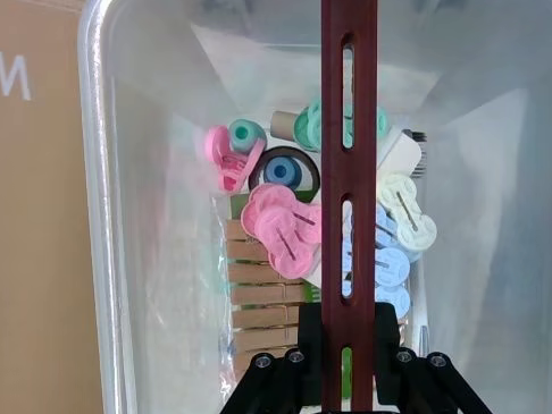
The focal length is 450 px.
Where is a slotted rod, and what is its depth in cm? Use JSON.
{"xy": [348, 169], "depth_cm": 15.5}
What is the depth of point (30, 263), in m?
0.43
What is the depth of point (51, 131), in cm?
40.9
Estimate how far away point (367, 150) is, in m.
0.15
